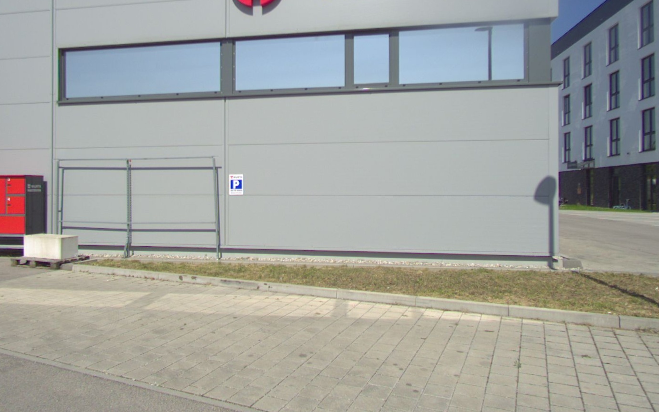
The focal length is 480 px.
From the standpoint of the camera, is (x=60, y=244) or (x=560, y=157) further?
(x=560, y=157)

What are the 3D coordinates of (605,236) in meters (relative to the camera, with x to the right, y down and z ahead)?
(8.32, 0.85, 15.52)

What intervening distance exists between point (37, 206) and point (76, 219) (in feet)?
2.91

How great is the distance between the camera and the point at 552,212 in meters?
9.01

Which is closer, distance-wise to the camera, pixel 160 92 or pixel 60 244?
pixel 60 244

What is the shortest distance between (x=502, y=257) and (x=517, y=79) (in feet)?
10.5

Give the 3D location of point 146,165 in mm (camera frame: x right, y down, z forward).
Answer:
(-3859, -811, 9619)

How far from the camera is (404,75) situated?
924 cm

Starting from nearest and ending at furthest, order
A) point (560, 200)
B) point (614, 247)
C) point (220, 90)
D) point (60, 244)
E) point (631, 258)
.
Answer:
point (60, 244) < point (560, 200) < point (220, 90) < point (631, 258) < point (614, 247)

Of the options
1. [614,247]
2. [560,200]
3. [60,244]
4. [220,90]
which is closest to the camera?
[60,244]

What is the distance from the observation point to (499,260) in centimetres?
921

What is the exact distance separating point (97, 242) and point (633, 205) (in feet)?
110

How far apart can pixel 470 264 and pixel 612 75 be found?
33.2m

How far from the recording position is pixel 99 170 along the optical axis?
31.9ft

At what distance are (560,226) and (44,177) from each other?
410 inches

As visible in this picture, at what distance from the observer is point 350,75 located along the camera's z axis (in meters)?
9.32

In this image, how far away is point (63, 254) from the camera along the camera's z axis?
27.4 ft

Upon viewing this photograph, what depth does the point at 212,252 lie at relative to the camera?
9657mm

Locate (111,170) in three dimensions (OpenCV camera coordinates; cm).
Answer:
(-465, -72, 969)

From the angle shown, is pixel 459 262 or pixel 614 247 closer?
pixel 459 262

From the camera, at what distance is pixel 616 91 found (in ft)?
114

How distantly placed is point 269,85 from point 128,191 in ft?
12.1

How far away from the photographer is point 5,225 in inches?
364
